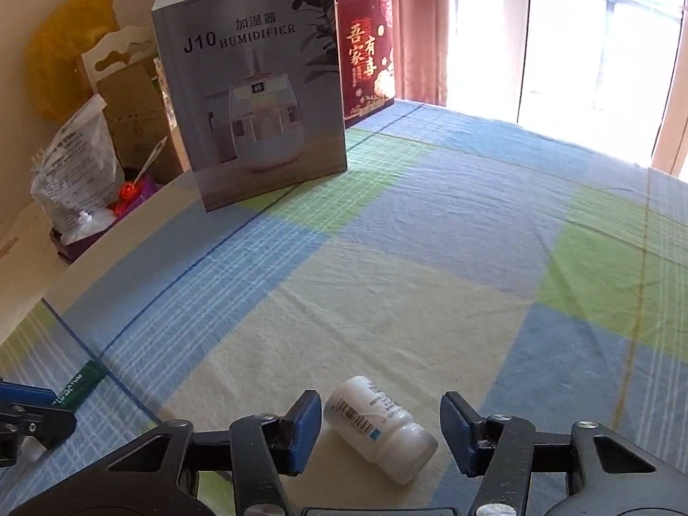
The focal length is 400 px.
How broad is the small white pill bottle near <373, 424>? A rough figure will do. Close to 1 in.
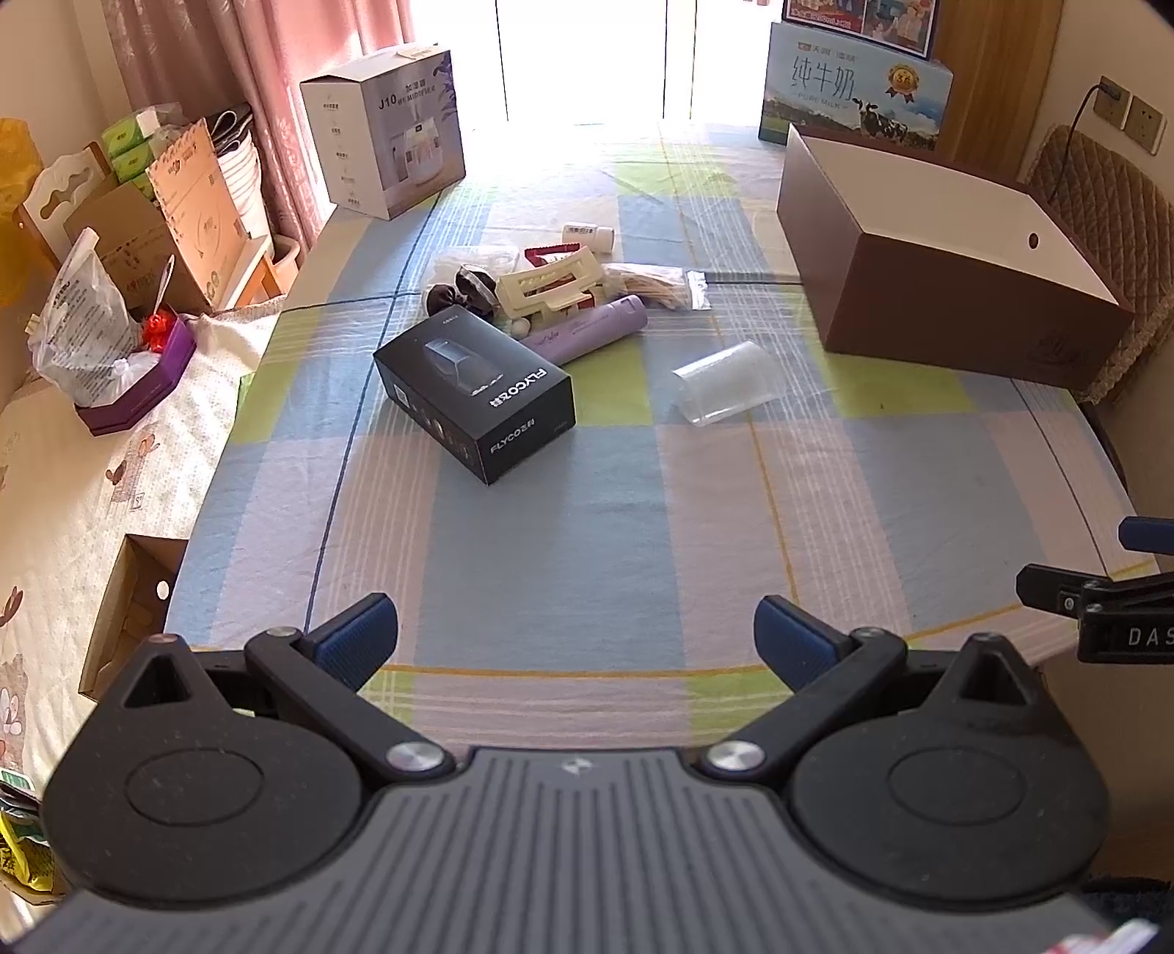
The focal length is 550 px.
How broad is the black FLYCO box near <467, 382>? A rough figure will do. Close to 3 in.
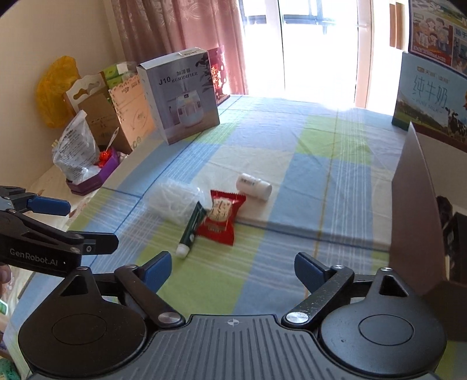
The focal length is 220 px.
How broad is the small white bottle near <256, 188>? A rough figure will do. Close to 1 in.
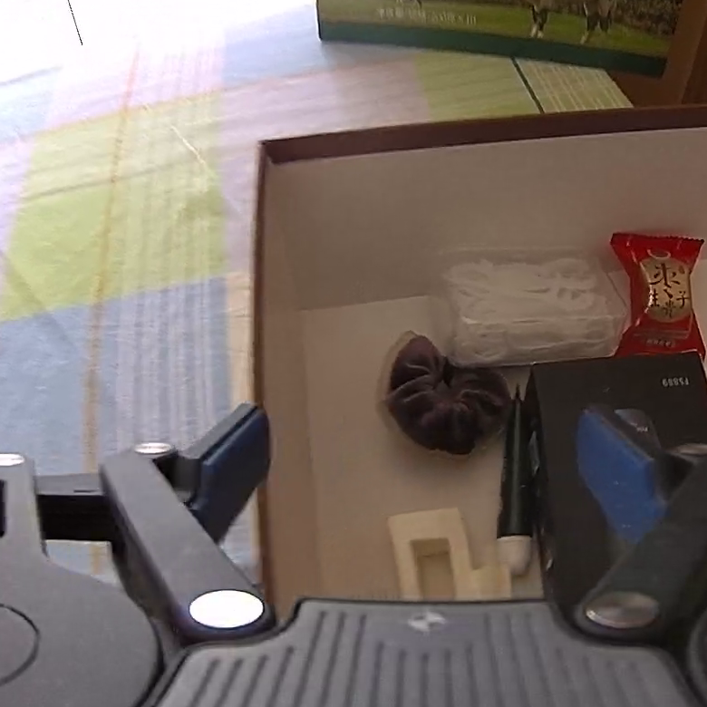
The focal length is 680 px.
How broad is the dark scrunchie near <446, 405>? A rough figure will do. Close to 2 in.
